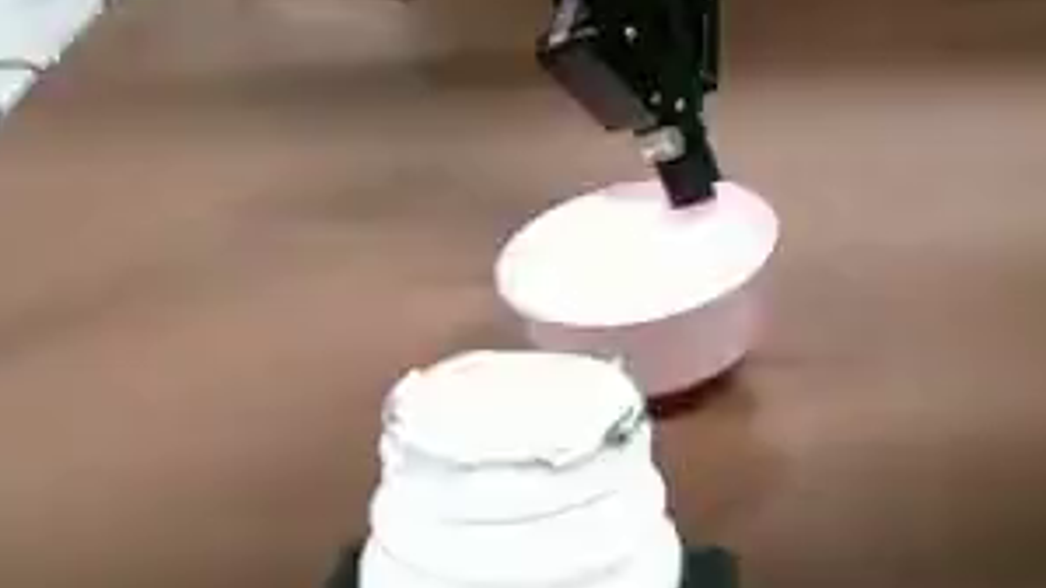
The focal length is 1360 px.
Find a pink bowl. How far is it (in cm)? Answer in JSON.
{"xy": [631, 278], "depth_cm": 58.5}
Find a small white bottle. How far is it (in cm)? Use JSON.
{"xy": [523, 554], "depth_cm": 12.3}
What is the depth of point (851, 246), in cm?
69.9
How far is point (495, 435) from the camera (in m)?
0.128
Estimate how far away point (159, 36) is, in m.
1.094
